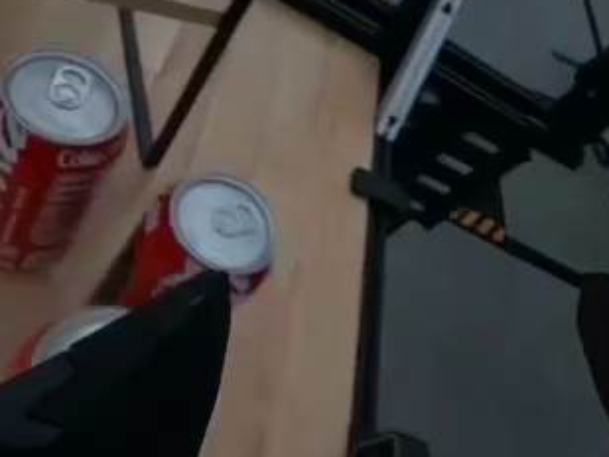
**Question:** Does pixel (324, 140) sit beyond the 30 in mark from the camera? Yes or no?
**Answer:** No

**Question:** Depth to pixel (515, 203), please. Answer in inches.
**Answer:** It's about 86.3 in away.

**Question:** Depth estimate for pixel (592, 213), please. Answer in inches.
**Answer:** Roughly 96.1 in from the viewpoint.

**Question:** Depth-wise, which is further back, pixel (280, 229) or pixel (251, 192)?
**Answer:** Probably pixel (280, 229).

**Question:** If you measured straight from pixel (361, 190) to pixel (592, 213) with a ruler, what would you get? Answer in inches.
**Answer:** The distance is about 86.5 in.

**Question:** What's the depth of pixel (361, 190) in this frame? Answer in inches.
**Answer:** The depth is 21.0 in.

**Question:** How far off is pixel (336, 454) from whoever took this picture? Answer in inches.
**Answer:** It's about 16.2 in away.

